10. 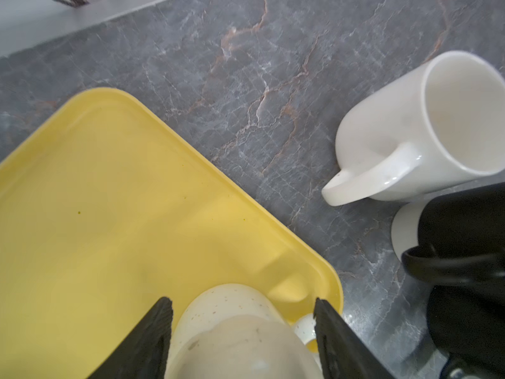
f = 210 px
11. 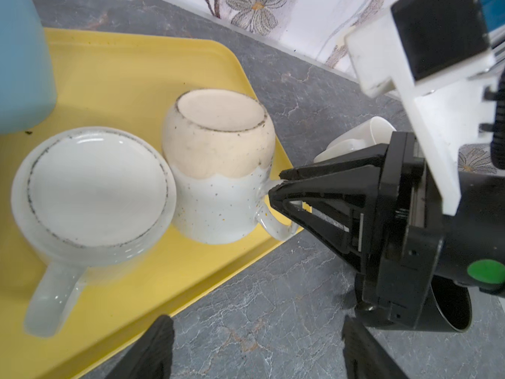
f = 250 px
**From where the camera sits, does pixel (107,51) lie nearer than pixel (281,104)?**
Yes.

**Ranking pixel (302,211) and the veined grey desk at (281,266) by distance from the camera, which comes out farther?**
The veined grey desk at (281,266).

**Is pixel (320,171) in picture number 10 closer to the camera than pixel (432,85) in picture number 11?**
No.

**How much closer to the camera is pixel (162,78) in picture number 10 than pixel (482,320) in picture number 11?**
274 millimeters.

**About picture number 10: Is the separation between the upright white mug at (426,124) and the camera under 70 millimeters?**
No.

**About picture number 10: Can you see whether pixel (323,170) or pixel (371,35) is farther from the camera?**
Pixel (371,35).

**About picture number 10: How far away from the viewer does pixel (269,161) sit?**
Approx. 200 millimeters.

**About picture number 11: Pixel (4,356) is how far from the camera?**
Approx. 163 millimeters.

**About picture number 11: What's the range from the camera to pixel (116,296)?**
Approx. 201 millimeters.

